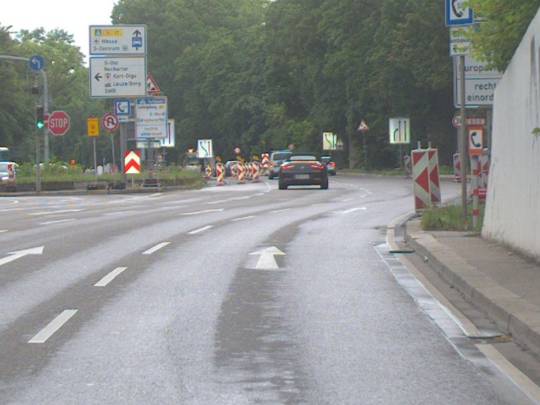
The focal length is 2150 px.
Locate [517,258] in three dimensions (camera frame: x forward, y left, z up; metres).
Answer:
(23.46, -2.68, -0.61)

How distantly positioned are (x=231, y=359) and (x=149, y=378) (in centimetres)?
139

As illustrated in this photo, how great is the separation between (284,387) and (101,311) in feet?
18.3

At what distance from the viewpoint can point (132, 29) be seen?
7866cm

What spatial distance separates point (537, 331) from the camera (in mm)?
15839

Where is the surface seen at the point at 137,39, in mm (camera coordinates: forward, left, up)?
(78649, 4855, 5910)

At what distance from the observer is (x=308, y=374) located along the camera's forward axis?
13604 mm

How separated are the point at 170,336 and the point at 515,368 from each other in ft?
10.2

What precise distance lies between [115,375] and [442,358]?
2.59m

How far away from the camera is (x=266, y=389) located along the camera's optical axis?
12.7m

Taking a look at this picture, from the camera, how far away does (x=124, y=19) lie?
78623 mm

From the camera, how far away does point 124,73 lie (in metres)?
78.6

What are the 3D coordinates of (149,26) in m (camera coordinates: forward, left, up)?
(78.70, 4.40, 6.42)

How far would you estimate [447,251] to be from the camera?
25975mm

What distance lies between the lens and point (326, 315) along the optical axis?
1805 cm

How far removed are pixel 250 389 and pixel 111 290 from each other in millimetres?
8257

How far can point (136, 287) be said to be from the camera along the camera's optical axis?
69.2 ft

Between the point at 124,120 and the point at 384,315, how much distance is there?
54.6 metres
